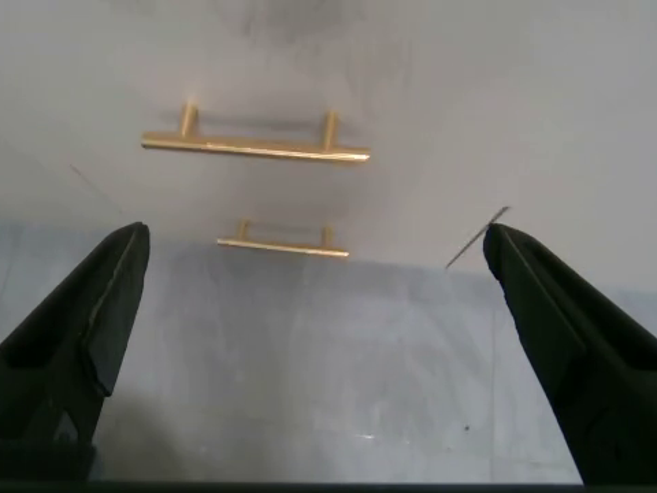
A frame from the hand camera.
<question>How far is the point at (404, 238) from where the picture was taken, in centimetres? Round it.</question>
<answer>45 centimetres</answer>
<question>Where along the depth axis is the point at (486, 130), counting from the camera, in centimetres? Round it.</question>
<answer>27 centimetres</answer>
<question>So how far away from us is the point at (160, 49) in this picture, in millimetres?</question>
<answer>228 millimetres</answer>
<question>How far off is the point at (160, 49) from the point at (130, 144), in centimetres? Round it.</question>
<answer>12 centimetres</answer>
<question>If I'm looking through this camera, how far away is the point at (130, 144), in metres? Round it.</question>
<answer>0.32 metres</answer>
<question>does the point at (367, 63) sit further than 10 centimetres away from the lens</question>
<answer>yes</answer>
